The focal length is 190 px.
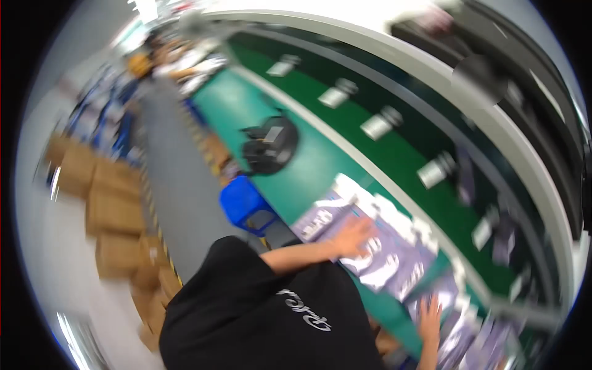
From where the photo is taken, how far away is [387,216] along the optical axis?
594mm

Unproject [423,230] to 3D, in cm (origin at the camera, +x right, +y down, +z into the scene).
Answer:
(39.4, 14.3, 54.9)

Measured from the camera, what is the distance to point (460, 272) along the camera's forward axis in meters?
0.457

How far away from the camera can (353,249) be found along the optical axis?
1.787ft

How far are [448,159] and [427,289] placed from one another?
492 millimetres

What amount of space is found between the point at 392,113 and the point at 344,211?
44.6 cm

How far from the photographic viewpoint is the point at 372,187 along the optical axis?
2.170 feet

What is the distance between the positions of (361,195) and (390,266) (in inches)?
10.32

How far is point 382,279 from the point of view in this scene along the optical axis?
515mm

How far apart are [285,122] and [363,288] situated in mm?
715

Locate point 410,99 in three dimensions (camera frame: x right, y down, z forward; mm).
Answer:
(499, -431, 749)

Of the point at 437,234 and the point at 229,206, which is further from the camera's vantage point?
the point at 229,206

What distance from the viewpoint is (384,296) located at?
504 millimetres

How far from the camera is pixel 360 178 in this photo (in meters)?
0.674

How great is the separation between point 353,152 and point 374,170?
106 millimetres

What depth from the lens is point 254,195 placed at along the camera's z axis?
1.210m

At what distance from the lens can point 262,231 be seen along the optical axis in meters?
1.488

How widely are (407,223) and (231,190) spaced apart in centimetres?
106.3

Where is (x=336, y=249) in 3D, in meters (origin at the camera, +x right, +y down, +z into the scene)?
(0.077, 0.165, 0.489)

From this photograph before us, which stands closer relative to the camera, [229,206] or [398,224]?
[398,224]
